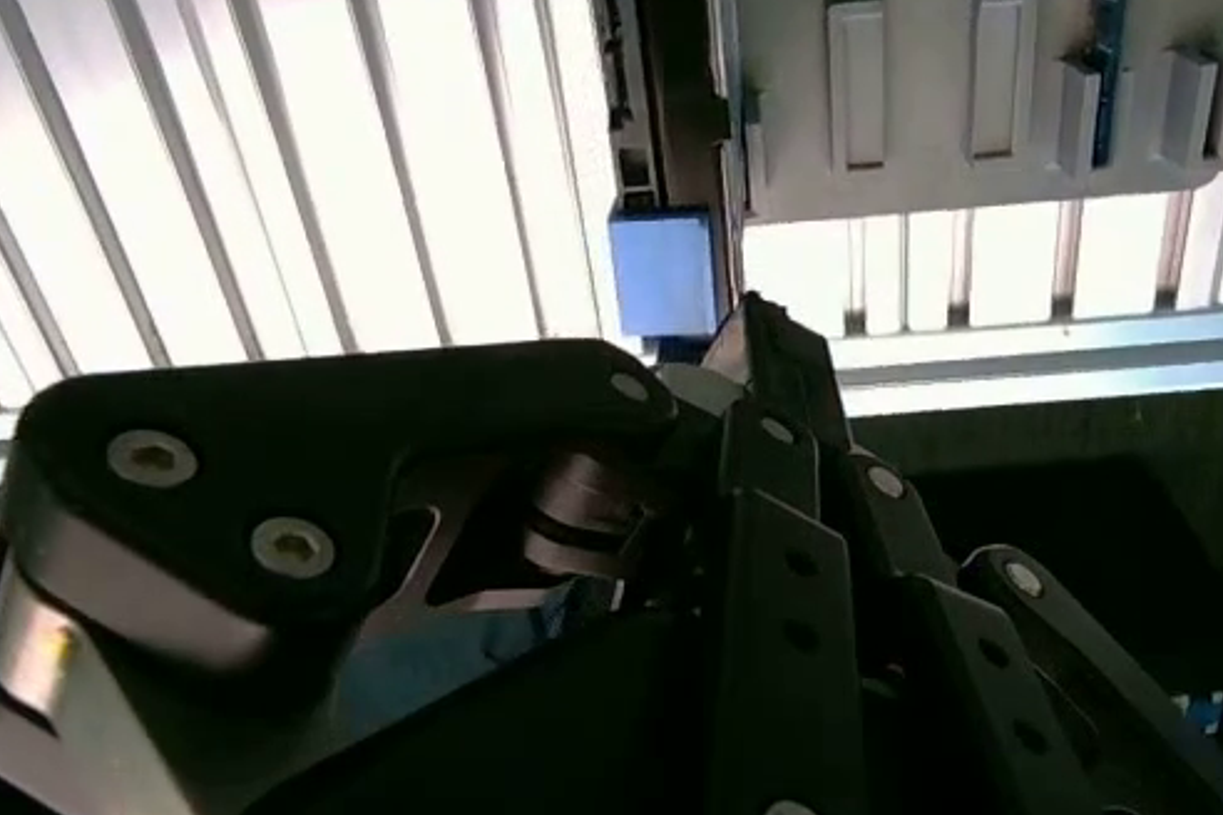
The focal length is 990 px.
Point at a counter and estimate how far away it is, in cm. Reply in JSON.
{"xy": [284, 93], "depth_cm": 33.8}
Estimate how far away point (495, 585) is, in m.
0.11
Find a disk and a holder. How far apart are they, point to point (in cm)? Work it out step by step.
Disk: at (642, 68), depth ~ 18.5 cm
Holder: at (1003, 73), depth ~ 31.6 cm
Gap in the image plane ~ 11.8 cm
Depth gap = 31.6 - 18.5 = 13.1 cm
Distance = sqrt(gap in the image plane**2 + depth gap**2) = sqrt(11.8**2 + 13.1**2) = 17.6 cm
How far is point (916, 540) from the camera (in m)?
0.12
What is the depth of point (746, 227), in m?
0.36
